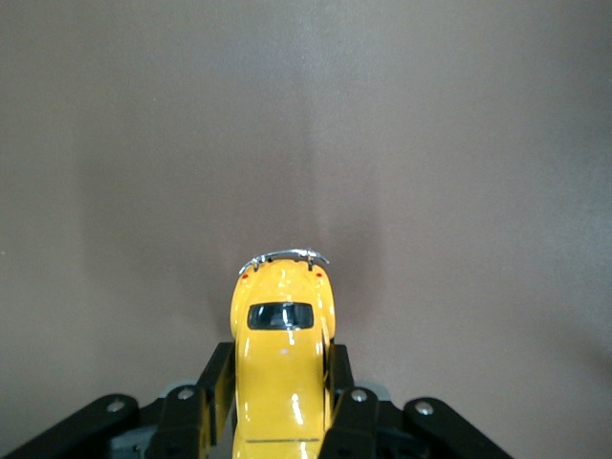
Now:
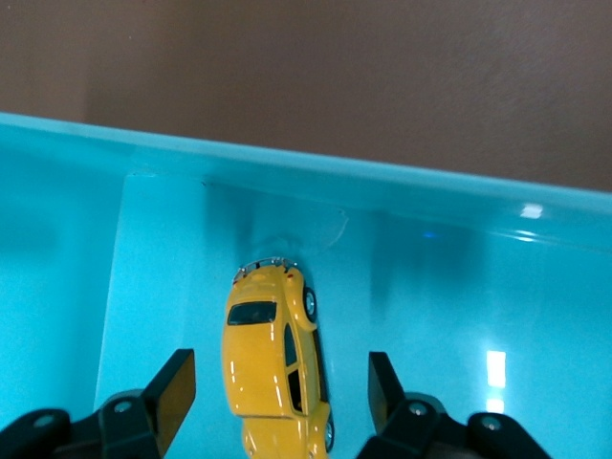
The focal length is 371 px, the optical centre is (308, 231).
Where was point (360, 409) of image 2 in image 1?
out of view
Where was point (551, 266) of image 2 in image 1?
out of view
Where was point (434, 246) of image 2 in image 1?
out of view
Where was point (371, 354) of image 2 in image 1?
on the gripper
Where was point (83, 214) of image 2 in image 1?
out of view
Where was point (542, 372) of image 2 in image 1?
out of view
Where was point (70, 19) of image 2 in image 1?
out of view
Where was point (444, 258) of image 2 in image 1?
out of view
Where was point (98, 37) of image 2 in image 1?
out of view
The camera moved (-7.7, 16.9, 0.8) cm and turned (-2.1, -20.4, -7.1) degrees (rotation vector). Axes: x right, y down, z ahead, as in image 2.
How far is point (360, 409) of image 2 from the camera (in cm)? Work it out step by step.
Match in image 1: out of view, so can't triangulate
Depth ~ 20.3 cm
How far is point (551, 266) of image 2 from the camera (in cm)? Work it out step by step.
Match in image 1: out of view, so can't triangulate
Depth ~ 17.0 cm
